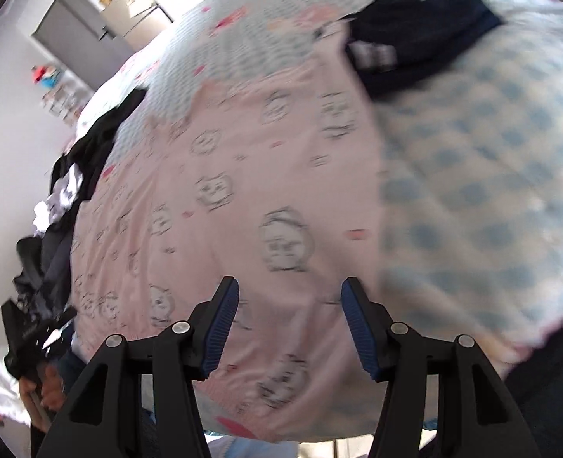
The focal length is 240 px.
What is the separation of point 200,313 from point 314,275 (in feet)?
0.228

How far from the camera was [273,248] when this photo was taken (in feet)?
0.503

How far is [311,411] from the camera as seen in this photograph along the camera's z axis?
0.119 m

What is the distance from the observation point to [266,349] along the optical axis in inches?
5.55

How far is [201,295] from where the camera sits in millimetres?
174

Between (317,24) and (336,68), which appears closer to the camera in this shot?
(336,68)

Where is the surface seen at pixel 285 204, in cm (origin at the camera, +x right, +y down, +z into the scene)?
(0.3, -1.6, 16.3)

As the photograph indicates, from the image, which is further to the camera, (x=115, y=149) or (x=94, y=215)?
(x=115, y=149)

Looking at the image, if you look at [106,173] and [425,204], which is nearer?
[425,204]

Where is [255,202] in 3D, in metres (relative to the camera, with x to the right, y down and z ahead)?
(-0.020, -0.020, 0.181)

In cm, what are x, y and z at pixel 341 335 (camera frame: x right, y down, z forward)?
(3.3, 5.9, 12.1)

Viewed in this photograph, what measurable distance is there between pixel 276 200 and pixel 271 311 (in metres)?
0.077

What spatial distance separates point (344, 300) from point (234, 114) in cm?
24.9

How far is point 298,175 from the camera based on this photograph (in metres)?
0.169

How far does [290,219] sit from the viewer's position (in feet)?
0.506

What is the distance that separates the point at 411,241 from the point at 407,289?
0.027 meters

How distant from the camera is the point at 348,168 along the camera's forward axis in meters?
0.151

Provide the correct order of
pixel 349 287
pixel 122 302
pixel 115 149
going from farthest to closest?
pixel 115 149 → pixel 122 302 → pixel 349 287

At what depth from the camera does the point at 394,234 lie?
12.2 cm

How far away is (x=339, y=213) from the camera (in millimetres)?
141

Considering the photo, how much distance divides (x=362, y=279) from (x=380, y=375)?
0.206 feet

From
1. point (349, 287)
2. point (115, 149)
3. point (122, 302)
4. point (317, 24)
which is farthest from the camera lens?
point (115, 149)

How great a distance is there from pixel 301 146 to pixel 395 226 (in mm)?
99
